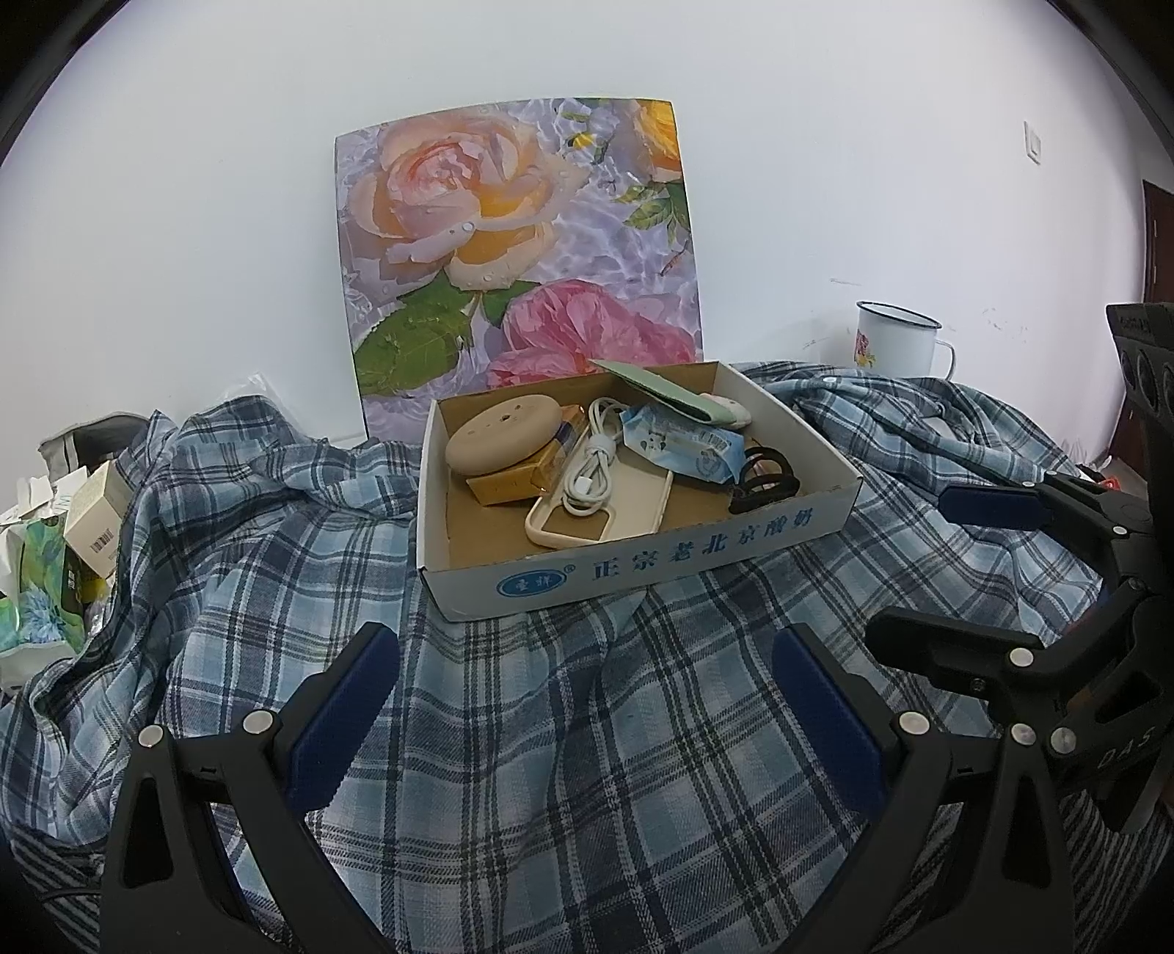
<question>To drag the white enamel mug @ (892,342) toward the centre of the photo, which way should it be pulled, right or left?</question>
<answer>Left.</answer>
<question>Which of the white enamel mug @ (892,342) or the blue tissue pack @ (683,445) could be slid right, as the camera sees it, without getting any closer to the other?</question>
<answer>The white enamel mug.</answer>
